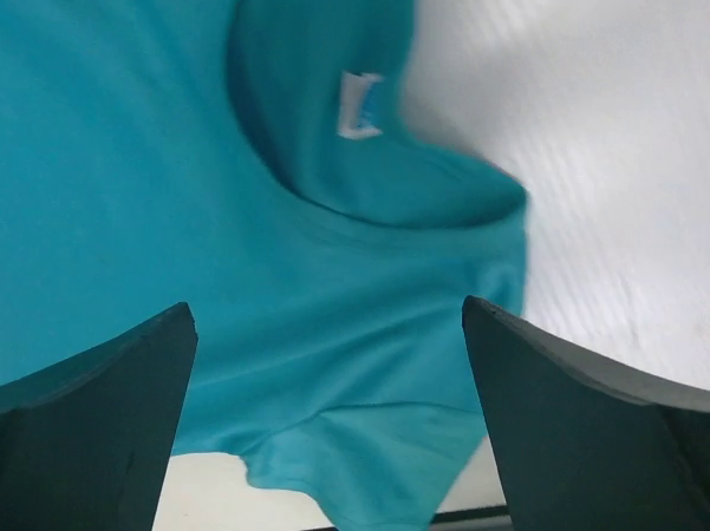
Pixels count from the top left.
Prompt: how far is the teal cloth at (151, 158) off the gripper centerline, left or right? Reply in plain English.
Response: Approximately 9.0 centimeters to the left.

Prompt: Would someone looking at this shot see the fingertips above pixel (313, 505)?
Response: Yes.

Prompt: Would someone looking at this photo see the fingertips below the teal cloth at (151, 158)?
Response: Yes.

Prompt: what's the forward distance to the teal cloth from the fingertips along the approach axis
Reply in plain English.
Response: Something like 10.1 centimeters.

